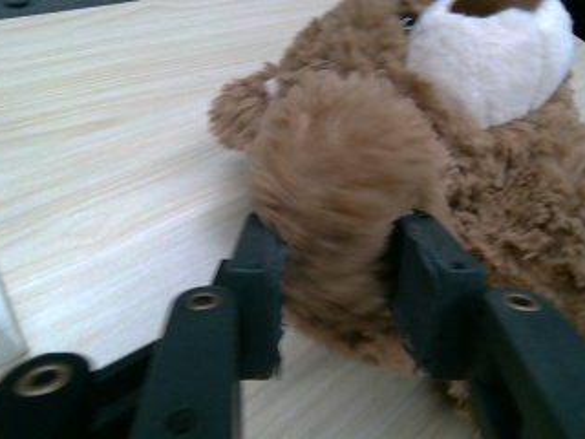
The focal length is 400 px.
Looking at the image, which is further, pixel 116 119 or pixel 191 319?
pixel 116 119

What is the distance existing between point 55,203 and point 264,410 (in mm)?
136

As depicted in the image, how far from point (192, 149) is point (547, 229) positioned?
17.9cm

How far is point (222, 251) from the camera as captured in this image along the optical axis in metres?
0.193

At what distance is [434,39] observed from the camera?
0.141 meters

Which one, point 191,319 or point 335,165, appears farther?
point 335,165

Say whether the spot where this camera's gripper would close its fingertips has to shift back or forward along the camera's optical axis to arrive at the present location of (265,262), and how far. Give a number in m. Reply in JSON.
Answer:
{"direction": "back", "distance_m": 0.031}

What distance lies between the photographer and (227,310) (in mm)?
70

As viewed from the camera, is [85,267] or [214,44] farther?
[214,44]

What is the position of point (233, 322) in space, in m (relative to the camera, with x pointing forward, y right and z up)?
(0.066, -0.010, -0.017)

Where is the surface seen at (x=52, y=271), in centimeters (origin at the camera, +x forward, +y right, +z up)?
(17.3, -10.4, -2.3)

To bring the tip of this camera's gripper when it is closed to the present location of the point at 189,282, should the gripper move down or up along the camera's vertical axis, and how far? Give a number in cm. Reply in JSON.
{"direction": "down", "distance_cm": 2.1}

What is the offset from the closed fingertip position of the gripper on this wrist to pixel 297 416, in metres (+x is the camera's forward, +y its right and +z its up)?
(0.044, -0.011, -0.071)

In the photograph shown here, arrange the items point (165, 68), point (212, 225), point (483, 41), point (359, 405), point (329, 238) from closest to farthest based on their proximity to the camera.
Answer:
point (329, 238) → point (483, 41) → point (359, 405) → point (212, 225) → point (165, 68)

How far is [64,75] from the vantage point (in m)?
0.243

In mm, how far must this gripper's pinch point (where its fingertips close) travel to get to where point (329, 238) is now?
20

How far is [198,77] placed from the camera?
264mm

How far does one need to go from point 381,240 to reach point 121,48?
25.0 cm

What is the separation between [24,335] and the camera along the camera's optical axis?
6.19 inches

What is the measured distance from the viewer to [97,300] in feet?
0.556

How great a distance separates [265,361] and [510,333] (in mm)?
45

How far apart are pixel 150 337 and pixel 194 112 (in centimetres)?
13.9

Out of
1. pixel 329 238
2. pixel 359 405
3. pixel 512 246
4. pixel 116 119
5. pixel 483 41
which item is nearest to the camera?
pixel 329 238

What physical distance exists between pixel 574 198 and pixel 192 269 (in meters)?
0.150

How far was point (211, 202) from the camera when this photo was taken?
20.8cm

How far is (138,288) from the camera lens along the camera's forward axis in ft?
0.575

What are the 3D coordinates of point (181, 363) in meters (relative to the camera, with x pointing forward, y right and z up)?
(0.057, -0.016, -0.021)
